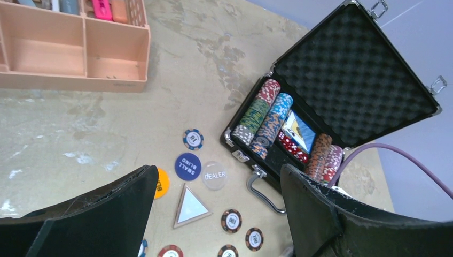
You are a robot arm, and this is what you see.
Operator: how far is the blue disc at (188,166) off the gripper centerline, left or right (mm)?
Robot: 63 to the left
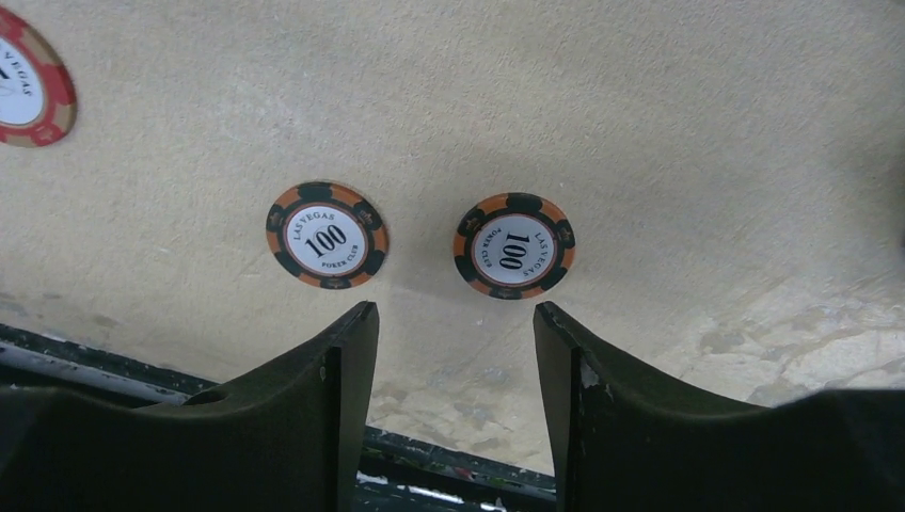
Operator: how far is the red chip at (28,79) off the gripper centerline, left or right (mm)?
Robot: 120 to the left
